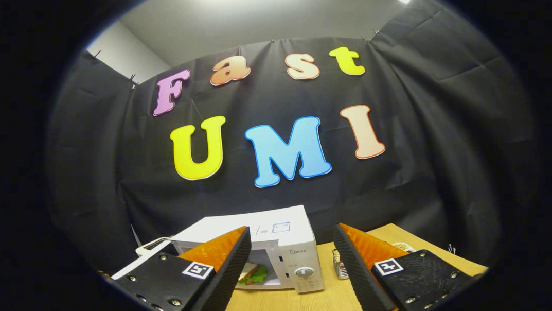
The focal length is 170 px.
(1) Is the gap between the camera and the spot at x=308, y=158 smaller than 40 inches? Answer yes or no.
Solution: yes
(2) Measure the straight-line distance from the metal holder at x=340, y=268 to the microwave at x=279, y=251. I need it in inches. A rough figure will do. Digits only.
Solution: 8
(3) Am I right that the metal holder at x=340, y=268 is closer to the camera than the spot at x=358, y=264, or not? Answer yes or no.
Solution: no
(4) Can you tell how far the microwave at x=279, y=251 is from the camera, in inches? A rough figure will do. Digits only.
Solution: 12
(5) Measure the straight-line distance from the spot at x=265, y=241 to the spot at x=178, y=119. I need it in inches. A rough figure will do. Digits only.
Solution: 31
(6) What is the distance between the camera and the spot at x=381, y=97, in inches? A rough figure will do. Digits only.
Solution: 29
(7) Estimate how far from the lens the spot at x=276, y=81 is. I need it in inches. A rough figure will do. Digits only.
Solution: 31
